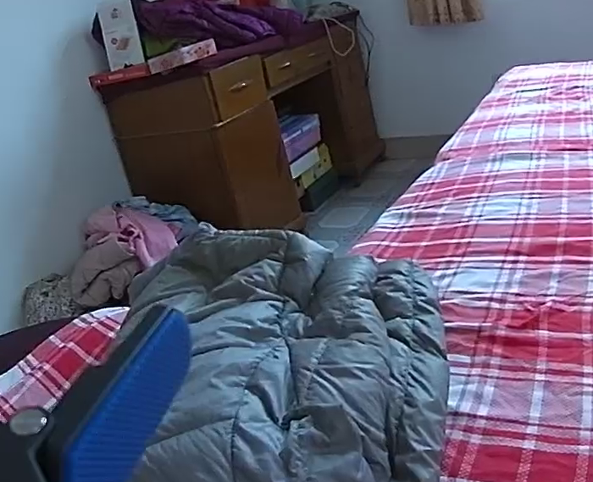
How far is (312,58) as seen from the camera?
2.12 metres

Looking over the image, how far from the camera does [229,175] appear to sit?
175.7cm

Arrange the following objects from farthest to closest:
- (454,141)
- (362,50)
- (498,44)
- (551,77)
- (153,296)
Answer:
(362,50), (498,44), (551,77), (454,141), (153,296)

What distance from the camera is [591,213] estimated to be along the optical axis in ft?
1.86

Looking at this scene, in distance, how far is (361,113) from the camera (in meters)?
2.52

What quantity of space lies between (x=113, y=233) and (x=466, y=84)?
1.73 meters

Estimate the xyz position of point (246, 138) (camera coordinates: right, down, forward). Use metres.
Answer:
(-0.181, -0.352, 1.796)

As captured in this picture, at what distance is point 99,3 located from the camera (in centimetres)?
183.7

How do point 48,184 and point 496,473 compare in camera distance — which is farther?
point 48,184

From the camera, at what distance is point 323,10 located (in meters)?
2.28

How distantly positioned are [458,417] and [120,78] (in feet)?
5.68

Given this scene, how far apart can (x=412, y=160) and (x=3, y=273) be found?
199.6 centimetres

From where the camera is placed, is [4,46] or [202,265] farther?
[4,46]

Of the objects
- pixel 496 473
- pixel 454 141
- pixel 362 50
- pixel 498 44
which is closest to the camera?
pixel 496 473

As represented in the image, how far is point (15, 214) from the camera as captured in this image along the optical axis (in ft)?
5.44

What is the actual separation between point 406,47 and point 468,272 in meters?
2.12

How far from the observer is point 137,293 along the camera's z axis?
519 mm

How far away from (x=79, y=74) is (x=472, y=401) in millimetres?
1901

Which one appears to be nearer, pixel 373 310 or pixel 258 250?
pixel 373 310

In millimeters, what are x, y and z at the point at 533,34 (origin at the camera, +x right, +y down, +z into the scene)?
(1054, -927, 2035)

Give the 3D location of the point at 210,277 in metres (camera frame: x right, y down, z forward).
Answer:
(-0.080, 0.034, 0.477)

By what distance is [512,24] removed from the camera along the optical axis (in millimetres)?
2062

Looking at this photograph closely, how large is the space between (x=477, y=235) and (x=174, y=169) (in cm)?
145.8
